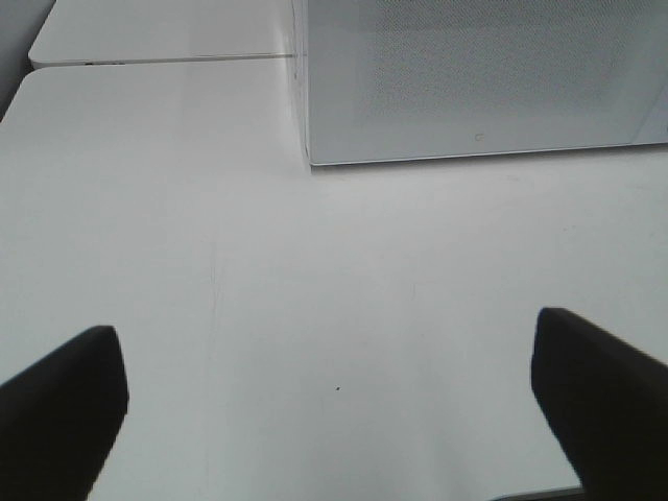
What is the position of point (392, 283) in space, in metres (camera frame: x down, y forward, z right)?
(0.048, 0.445, 0.053)

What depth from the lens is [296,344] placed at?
0.403 meters

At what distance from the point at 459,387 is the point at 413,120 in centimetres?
25.1

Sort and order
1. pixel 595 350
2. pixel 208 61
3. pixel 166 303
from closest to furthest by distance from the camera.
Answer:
pixel 595 350 → pixel 166 303 → pixel 208 61

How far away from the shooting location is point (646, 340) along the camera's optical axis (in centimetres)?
41.1

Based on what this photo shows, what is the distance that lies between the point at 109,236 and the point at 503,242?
36.4 centimetres

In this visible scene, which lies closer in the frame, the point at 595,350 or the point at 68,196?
the point at 595,350

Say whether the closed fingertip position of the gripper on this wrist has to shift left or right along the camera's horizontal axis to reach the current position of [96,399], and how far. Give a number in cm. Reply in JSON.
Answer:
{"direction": "left", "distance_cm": 4.8}

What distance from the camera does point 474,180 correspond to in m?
0.537

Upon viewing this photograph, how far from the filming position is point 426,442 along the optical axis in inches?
13.96

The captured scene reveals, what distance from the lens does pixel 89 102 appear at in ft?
2.031

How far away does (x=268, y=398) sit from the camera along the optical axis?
0.373m

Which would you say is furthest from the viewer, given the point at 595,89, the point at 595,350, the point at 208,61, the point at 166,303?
the point at 208,61

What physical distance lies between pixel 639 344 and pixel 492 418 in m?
0.142

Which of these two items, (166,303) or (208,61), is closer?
(166,303)

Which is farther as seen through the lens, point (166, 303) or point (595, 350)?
point (166, 303)

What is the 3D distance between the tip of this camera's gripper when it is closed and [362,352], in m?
0.288

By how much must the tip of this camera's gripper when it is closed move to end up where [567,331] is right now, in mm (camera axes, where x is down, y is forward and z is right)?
(-11, -15, 48)

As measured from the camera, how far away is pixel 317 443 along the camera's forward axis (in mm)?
353

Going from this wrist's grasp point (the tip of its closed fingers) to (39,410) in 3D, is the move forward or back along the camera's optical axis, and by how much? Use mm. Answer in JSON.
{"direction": "back", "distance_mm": 32}

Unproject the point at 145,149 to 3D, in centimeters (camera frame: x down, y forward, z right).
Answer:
(-8.5, 56.2, -20.2)

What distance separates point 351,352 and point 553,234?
0.755 feet

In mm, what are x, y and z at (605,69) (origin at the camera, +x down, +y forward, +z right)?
(-146, 480, 253)

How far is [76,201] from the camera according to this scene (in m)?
0.506

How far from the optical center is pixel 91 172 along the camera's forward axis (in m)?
0.536

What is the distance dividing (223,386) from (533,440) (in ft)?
0.724

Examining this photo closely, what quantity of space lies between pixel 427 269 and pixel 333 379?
13.3 cm
